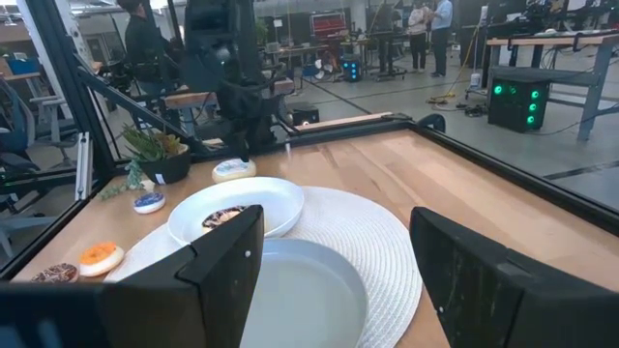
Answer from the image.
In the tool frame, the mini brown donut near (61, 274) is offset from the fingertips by thirty centimetres left, eighteen centimetres down and twenty centimetres forward.
